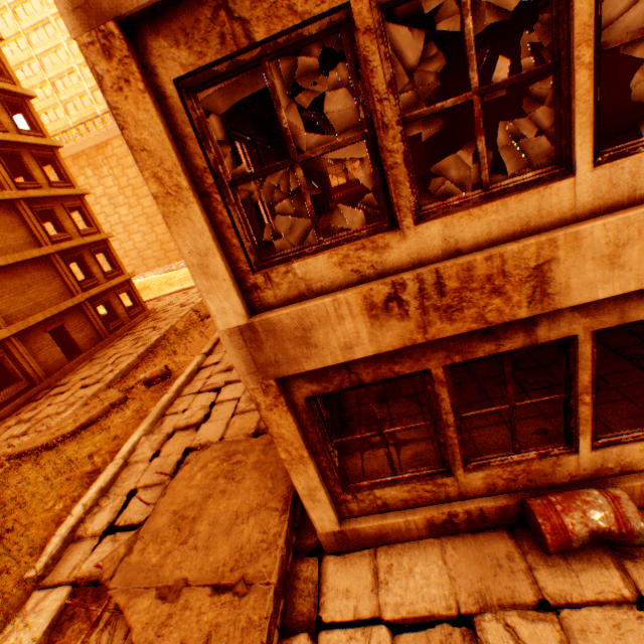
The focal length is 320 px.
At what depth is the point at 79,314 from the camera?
19828 mm

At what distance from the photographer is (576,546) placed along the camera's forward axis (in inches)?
130

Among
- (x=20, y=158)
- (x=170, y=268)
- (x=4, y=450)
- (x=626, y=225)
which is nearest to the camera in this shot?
(x=626, y=225)

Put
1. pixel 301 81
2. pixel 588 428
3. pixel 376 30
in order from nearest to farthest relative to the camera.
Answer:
pixel 376 30 < pixel 588 428 < pixel 301 81

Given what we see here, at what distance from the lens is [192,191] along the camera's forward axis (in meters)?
2.64

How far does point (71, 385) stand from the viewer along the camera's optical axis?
15.5m

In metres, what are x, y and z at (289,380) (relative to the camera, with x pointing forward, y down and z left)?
(3.45, 0.63, 0.35)

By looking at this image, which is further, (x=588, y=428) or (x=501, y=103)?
(x=501, y=103)

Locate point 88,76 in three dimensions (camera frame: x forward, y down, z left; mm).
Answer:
(48344, -36787, 35125)

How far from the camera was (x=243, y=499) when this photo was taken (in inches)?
196

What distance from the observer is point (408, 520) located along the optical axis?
4.07 meters

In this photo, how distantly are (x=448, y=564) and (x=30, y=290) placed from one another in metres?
22.4

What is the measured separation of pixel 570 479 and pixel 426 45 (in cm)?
739

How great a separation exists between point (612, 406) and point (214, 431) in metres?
7.41

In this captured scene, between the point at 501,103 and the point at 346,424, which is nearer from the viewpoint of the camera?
the point at 346,424

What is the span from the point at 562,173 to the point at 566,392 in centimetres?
223

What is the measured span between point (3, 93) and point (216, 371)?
22.9 metres

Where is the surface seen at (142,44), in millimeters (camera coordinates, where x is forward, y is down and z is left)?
(2328, -2004, 1299)

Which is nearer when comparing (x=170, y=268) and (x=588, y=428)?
(x=588, y=428)

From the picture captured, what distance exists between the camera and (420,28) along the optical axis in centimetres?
503

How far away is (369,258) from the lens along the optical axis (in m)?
2.87

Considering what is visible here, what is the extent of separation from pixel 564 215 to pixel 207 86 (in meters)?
3.02

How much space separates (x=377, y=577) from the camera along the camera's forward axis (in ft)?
12.8
